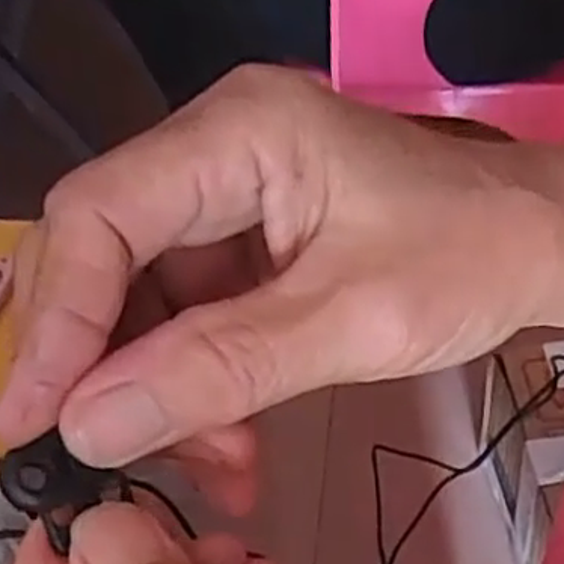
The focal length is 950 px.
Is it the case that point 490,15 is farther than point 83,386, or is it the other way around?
point 490,15

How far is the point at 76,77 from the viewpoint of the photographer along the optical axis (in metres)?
1.060

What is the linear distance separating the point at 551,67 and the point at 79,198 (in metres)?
0.810

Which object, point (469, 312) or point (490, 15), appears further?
point (490, 15)

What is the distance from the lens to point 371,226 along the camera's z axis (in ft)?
0.608

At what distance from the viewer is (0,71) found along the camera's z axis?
3.590ft

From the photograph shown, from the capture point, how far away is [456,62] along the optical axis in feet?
2.947

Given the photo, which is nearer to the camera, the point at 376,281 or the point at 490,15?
the point at 376,281

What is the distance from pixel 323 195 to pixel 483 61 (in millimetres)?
755

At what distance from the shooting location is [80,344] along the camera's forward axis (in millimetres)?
174

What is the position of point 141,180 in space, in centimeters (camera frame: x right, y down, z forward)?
(-2.6, -1.9, 17.9)

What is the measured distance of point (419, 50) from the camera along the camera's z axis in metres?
0.886

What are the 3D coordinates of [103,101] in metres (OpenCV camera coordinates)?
(-0.201, -0.200, 1.099)

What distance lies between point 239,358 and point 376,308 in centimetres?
2.8

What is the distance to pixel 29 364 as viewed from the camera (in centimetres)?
17.1

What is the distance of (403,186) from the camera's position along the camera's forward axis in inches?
7.47

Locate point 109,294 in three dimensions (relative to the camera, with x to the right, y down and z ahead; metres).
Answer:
(-0.032, 0.003, 0.176)

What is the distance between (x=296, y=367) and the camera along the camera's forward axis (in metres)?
0.179

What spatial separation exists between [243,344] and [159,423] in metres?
0.022

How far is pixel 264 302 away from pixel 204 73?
34.12 inches

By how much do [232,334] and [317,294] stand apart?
0.018 metres
